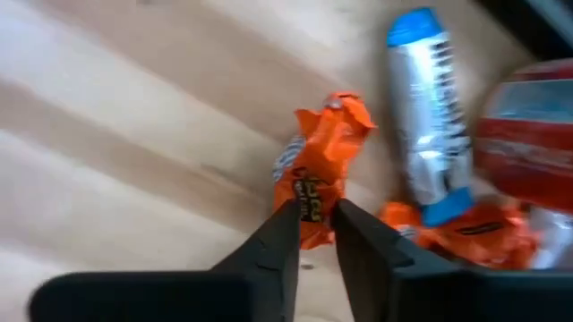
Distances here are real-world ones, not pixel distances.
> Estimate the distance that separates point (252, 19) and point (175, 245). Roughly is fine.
99 millimeters
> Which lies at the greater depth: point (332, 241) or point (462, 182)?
point (462, 182)
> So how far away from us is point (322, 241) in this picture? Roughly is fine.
106 millimeters
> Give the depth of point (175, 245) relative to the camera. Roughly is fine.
125 millimeters
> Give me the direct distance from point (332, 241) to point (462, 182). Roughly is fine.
70 millimeters
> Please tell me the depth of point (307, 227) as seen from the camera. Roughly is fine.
104 millimeters
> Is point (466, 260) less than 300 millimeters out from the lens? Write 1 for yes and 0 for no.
1
